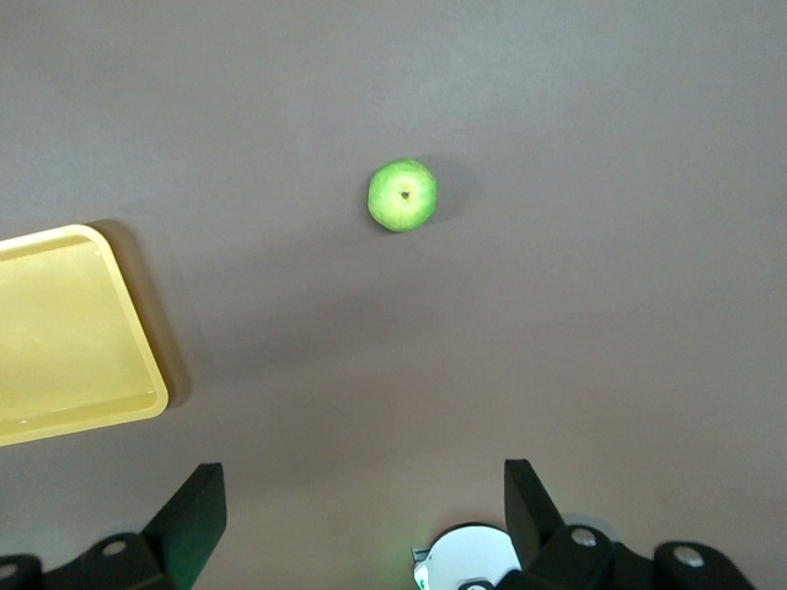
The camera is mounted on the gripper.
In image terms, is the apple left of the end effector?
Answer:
no
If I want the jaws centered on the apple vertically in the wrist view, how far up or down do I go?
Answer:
0.131 m up relative to the gripper axis.
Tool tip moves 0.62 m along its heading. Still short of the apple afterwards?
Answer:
no
